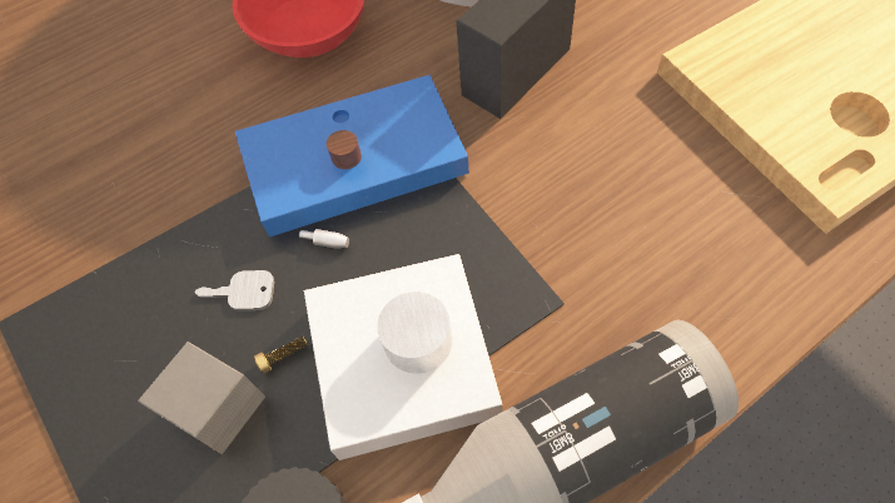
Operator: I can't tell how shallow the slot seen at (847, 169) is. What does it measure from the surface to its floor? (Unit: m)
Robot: About 0.008 metres
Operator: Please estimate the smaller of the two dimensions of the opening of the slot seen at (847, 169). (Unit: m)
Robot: About 0.017 metres
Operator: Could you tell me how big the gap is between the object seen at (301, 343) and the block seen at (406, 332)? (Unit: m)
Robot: About 0.006 metres
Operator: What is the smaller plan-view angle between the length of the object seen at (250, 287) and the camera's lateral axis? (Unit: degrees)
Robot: About 0°
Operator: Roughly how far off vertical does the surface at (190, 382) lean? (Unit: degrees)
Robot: About 90°
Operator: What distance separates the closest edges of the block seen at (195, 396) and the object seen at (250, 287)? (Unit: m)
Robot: About 0.038 metres
